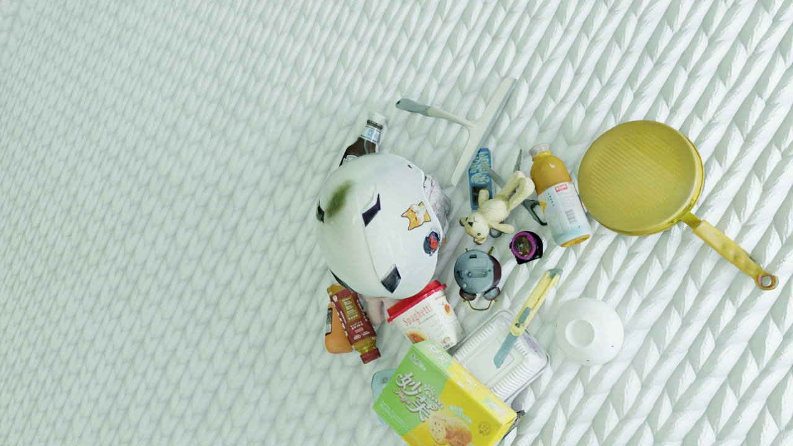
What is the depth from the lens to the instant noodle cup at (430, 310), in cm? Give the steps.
Opposite edges: (387, 320), (445, 286)
True size across the line of sight ≈ 13.1 cm
Size in the image = sqrt((445 - 387)^2 + (320 - 286)^2) = 67 px
Focal length ≈ 570 px
Distance from the camera = focal length * true size / size in the image = 570 * 13.1 / 67 = 111.4 cm
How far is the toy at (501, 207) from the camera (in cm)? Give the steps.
Opposite edges: (524, 173), (474, 242)
True size across the line of sight ≈ 15.6 cm
Size in the image = sqrt((524 - 474)^2 + (242 - 173)^2) = 85 px
Distance from the camera = focal length * true size / size in the image = 570 * 15.6 / 85 = 104.6 cm
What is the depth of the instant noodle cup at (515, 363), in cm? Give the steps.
Opposite edges: (477, 328), (528, 385)
True size across the line of sight ≈ 13.9 cm
Size in the image = sqrt((528 - 477)^2 + (385 - 328)^2) = 76 px
Distance from the camera = focal length * true size / size in the image = 570 * 13.9 / 76 = 104.2 cm
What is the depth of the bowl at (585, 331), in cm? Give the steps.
Opposite edges: (555, 331), (624, 331)
True size across the line of sight ≈ 11.8 cm
Size in the image = 624 - 555 = 69 px
Distance from the camera = focal length * true size / size in the image = 570 * 11.8 / 69 = 97.5 cm
